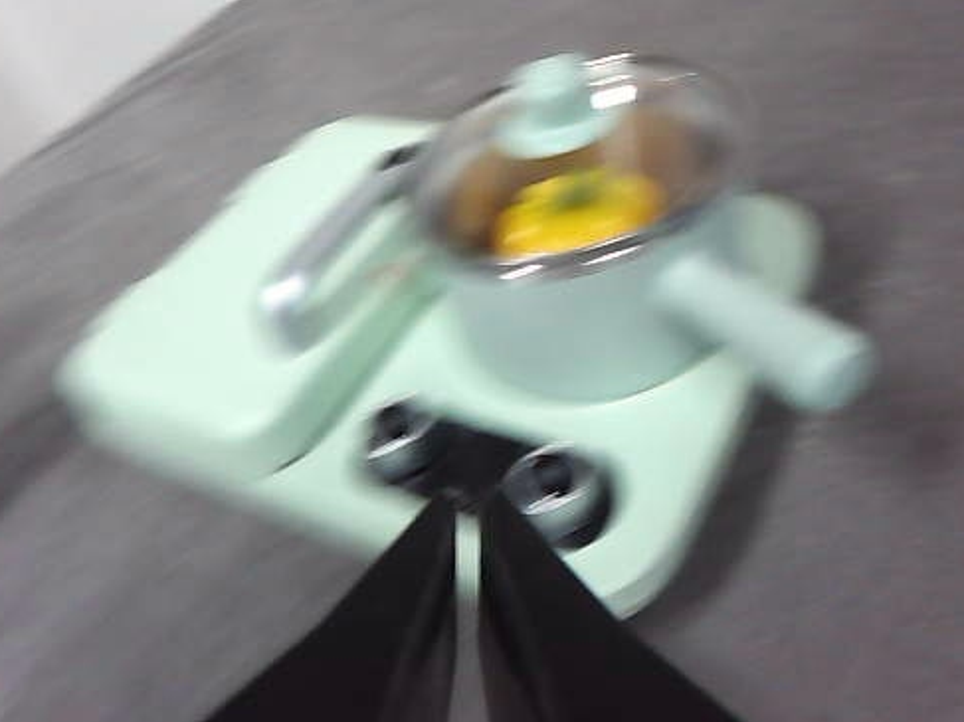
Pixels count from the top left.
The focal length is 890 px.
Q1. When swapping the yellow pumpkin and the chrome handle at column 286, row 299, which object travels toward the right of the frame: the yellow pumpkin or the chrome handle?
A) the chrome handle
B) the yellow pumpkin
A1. A

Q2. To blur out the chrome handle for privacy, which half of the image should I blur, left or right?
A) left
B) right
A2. A

